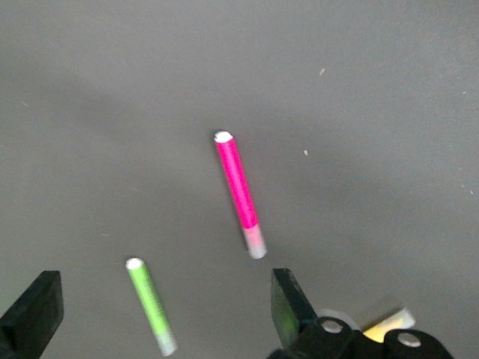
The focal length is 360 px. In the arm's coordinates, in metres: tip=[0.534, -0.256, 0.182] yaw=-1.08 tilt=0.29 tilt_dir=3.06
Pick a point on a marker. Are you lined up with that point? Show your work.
Marker: pixel (223, 139)
Where the gripper would land: (210, 159)
Offset right in the image ≈ 0.012 m
Offset up in the image ≈ 0.023 m
Image right, in the arm's axes = (cos(yaw), sin(yaw)) = (cos(-1.08), sin(-1.08)) = (0.471, -0.882)
Image up, in the arm's axes = (-sin(yaw), cos(yaw)) = (0.882, 0.471)
Move = offset right * image right + offset up * image up = 0.012 * (0.471, -0.882) + 0.023 * (0.882, 0.471) = (0.026, 0.000) m
Goal = tip + move = (0.534, -0.256) + (0.026, 0.000) = (0.560, -0.256) m
Distance to move = sqrt(0.026^2 + 0.000^2) = 0.026 m
Lined up (within 0.02 m)? 0.026 >= 0.02, so no
